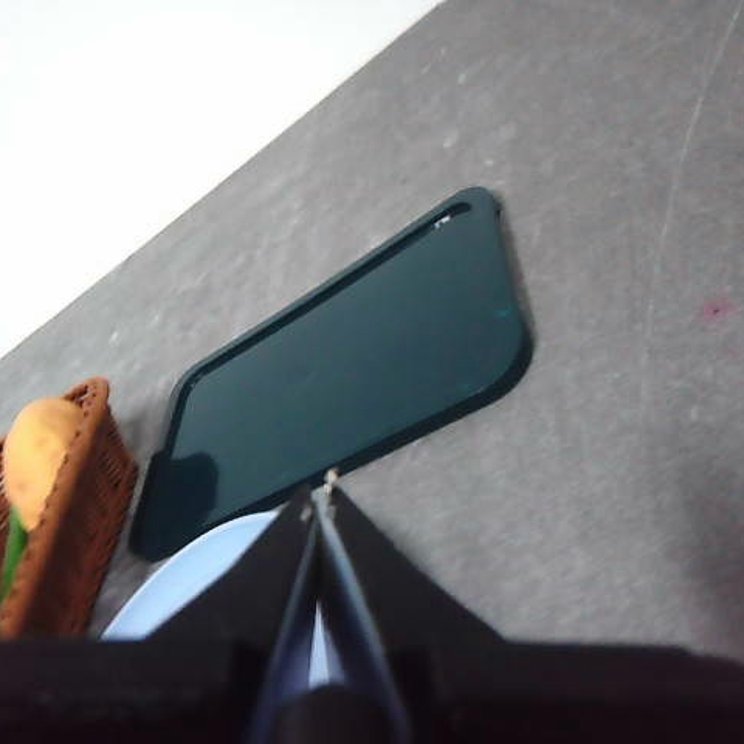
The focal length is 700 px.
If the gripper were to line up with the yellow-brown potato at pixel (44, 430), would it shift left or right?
Left, I think.
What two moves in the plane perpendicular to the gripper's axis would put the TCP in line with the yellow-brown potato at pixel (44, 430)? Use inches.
It's 6.8 inches to the left and 4.8 inches down.
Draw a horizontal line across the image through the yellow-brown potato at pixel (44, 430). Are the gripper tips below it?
Yes.
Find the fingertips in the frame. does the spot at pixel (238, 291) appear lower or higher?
The spot at pixel (238, 291) is higher in the frame.
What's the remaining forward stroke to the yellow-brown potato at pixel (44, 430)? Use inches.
Approx. 11.4 inches.
